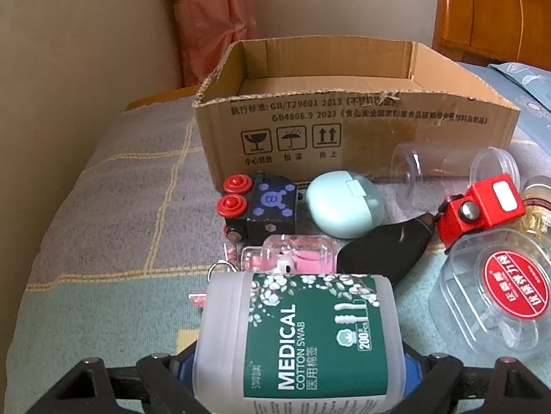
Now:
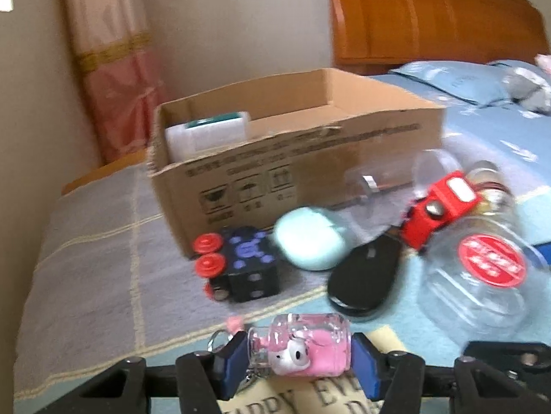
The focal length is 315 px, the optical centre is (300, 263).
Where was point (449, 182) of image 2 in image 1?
[495, 185]
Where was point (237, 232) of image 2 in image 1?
[268, 180]
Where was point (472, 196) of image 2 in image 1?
[514, 207]
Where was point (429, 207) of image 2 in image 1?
[463, 206]
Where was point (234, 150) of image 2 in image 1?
[282, 97]
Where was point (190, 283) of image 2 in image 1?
[213, 218]
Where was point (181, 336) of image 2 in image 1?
[188, 267]
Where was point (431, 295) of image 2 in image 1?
[441, 299]
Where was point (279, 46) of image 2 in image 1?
[381, 12]
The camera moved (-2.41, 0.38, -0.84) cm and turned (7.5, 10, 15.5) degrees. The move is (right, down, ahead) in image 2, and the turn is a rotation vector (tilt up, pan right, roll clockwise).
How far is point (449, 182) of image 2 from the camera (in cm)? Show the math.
In image 1: (495, 185)
Lens distortion: too large to triangulate
Estimated depth ≈ 18.5 cm
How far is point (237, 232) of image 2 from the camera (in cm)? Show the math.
In image 1: (268, 180)
Lens distortion: small
With the camera's turn undone = (268, 180) rotated by (-7.5, -10, -15.5) degrees = (197, 239)
Parallax in x = 197 - 237 = -40 px
Pixels from centre = 197 - 300 = -103 px
Depth = (focal length · move right - pixels from centre · move ahead) / parallax = (315 · (-2.41) - (-103) · (-0.84)) / (-40) = (-759.15 - 86.52) / (-40) = -845.67 / (-40) = 21.1 cm
